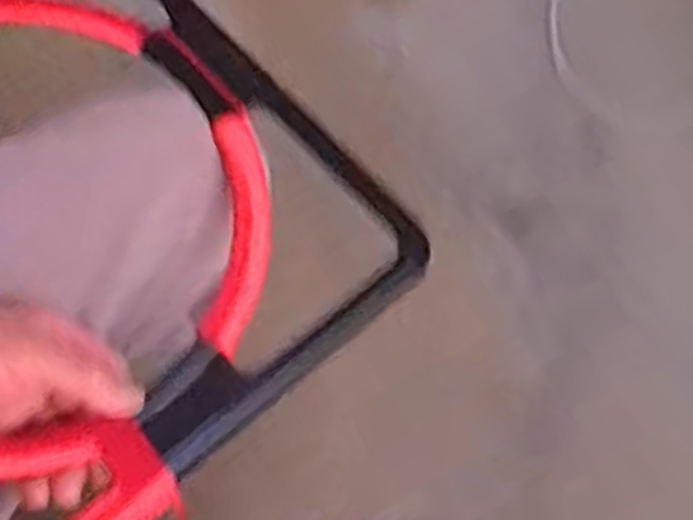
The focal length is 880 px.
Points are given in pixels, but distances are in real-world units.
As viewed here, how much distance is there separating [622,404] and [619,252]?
0.17 m

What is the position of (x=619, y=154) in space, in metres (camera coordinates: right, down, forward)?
(0.287, -0.113, 1.046)

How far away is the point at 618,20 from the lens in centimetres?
112.9

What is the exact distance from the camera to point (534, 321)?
1.06 m

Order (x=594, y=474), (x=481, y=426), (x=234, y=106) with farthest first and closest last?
(x=481, y=426) > (x=594, y=474) > (x=234, y=106)

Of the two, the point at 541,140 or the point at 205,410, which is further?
the point at 541,140

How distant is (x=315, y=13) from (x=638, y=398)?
56.3 centimetres

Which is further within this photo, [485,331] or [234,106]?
[485,331]

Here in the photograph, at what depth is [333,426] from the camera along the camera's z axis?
3.533ft

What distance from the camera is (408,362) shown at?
3.584ft

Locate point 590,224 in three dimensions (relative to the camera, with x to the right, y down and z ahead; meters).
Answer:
(0.261, -0.038, 1.058)

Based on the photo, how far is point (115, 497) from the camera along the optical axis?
38.1cm

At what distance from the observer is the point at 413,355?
109.3cm

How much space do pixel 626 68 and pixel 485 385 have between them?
1.297 feet

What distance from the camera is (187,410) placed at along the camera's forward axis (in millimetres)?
401

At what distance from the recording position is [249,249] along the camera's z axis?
451mm

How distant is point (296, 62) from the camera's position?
1101mm

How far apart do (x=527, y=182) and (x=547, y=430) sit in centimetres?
28.2

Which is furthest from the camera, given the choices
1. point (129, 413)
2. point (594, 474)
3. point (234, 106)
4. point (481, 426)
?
point (481, 426)

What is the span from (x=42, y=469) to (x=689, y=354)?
30.13 inches

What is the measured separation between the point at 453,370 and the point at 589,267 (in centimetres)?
18.6

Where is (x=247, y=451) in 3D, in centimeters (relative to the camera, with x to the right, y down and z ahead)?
(-12.4, 23.8, 108.0)

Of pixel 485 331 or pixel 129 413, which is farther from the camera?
pixel 485 331
